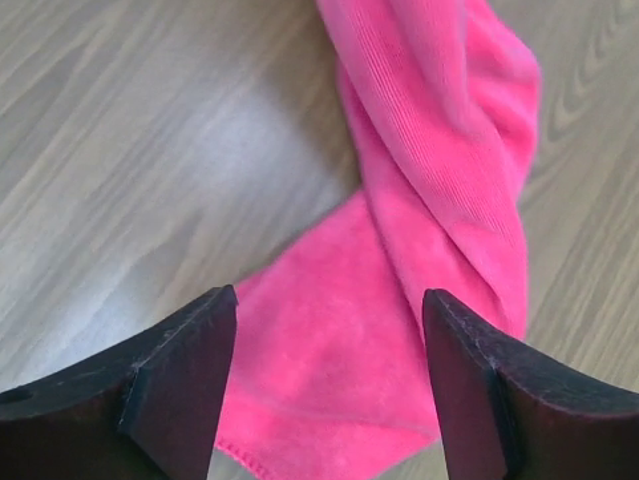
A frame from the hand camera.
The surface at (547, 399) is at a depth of 67mm.
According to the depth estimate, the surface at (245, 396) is 218mm from the camera.
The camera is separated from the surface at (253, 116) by 241mm.
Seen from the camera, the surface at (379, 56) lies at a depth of 213mm.
